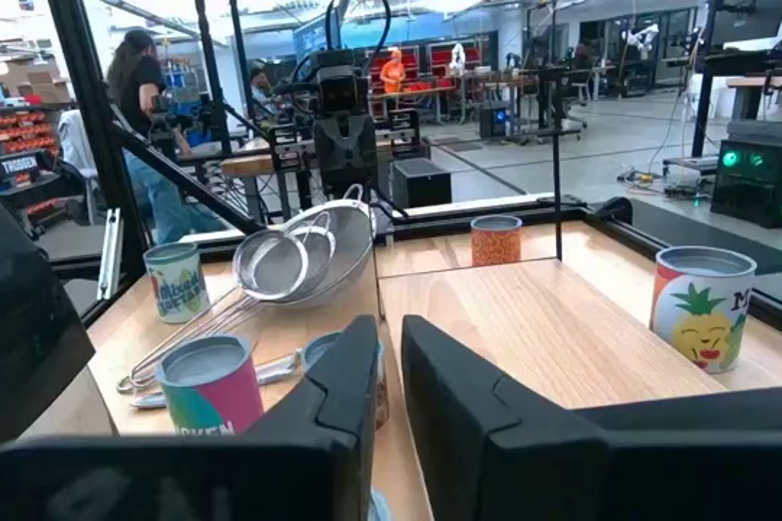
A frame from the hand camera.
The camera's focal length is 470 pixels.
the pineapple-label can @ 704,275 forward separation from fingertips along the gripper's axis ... 23.1 centimetres
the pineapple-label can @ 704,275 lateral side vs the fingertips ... Right
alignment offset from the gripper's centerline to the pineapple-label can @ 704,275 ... 25.8 centimetres right, 7.9 centimetres down
